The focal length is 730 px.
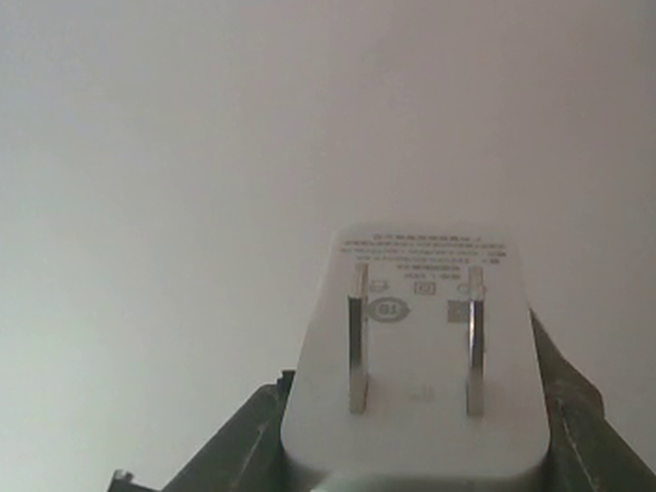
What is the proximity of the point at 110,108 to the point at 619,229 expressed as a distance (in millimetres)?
465

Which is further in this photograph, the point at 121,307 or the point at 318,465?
the point at 121,307

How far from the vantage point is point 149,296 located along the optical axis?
0.650 meters

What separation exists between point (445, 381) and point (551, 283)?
1.955 ft

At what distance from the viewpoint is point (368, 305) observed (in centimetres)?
9.9

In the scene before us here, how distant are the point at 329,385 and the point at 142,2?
0.613 meters

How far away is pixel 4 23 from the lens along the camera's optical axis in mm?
634

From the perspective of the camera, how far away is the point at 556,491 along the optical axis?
0.257 feet

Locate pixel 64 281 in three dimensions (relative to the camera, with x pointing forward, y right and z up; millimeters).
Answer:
(648, -220, -28)

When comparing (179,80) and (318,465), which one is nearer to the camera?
(318,465)

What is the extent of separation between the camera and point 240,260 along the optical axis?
0.648 meters

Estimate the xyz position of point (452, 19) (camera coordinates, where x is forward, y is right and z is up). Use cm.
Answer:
(64.1, 11.3, 20.6)

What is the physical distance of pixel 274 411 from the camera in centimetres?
8.7

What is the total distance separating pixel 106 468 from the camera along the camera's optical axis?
0.659 m

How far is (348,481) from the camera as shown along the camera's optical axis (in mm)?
79

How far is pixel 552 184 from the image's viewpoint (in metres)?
0.648

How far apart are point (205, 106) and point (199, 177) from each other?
0.061 meters

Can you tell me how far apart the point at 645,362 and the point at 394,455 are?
65.0 cm

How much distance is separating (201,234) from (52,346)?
15.2cm

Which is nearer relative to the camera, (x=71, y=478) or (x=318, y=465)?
(x=318, y=465)

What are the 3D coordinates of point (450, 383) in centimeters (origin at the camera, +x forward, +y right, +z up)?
(8.7, 1.5, -1.6)
